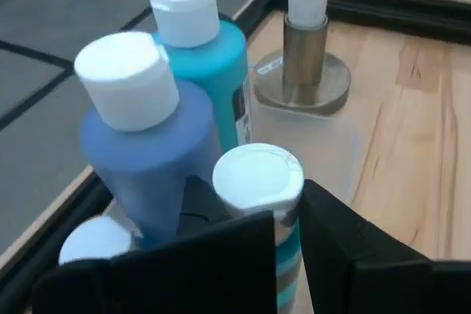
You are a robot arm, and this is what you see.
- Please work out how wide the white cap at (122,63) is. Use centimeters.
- roughly 2.6 centimeters
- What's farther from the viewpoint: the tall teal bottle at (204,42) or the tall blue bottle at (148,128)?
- the tall teal bottle
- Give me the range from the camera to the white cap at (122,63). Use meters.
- roughly 0.096 meters
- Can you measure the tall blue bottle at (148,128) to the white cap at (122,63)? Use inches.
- roughly 0.9 inches
